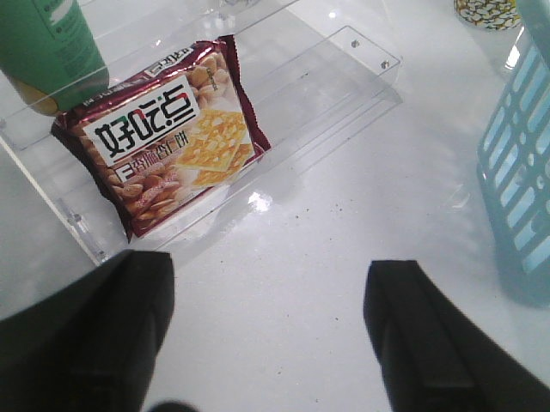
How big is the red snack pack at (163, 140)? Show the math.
Real span ~ 13.5 cm
Edges: (95, 178), (245, 96)
Apparent span = sqrt((245 - 95)**2 + (178 - 96)**2) = 171 px
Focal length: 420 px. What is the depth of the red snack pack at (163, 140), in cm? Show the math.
Depth = focal length * real span / apparent span = 420 * 13.5 / 171 = 33.2 cm
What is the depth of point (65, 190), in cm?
40.0
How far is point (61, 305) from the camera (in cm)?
8.2
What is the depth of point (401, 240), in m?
0.37
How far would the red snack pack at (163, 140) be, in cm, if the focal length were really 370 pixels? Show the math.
Depth = focal length * real span / apparent span = 370 * 13.5 / 171 = 29.2 cm
